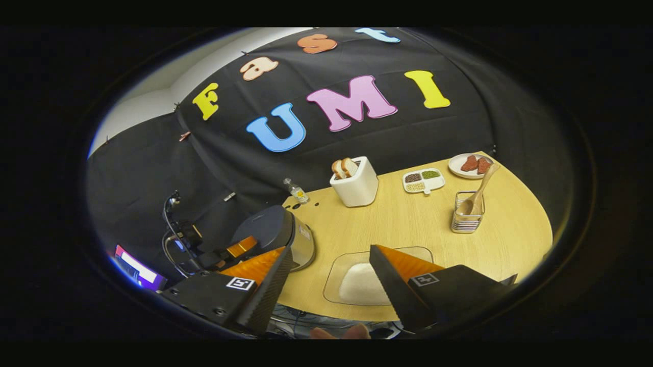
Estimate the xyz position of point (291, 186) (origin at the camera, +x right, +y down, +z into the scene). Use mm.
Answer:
(-204, -6, 896)

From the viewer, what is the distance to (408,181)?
62.4 cm

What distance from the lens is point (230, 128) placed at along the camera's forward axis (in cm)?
83.6

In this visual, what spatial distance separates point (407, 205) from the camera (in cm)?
52.8

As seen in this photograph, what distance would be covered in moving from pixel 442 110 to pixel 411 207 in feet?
1.97

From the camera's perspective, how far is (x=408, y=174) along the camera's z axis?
2.177 ft

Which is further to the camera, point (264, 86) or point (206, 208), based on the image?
point (206, 208)

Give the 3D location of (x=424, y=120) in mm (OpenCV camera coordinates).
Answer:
(487, -381, 645)

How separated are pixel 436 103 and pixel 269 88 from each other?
871mm

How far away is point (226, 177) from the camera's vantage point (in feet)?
3.24

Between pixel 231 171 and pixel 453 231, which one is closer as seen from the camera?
pixel 453 231

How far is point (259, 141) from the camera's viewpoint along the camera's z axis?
2.922 feet

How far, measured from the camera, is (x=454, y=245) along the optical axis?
0.30 meters

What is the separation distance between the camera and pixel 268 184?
1.04 meters

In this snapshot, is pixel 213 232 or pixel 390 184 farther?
pixel 213 232

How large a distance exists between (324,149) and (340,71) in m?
0.48

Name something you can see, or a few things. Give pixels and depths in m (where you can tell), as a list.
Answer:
- wire chopstick holder (466,221)
- wooden spoon (477,196)
- wooden table (408,224): 0.458 m
- small bottle (294,191): 0.902 m
- cooker (270,232)
- white toaster (357,186): 0.589 m

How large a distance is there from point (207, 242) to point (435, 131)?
6.527 ft
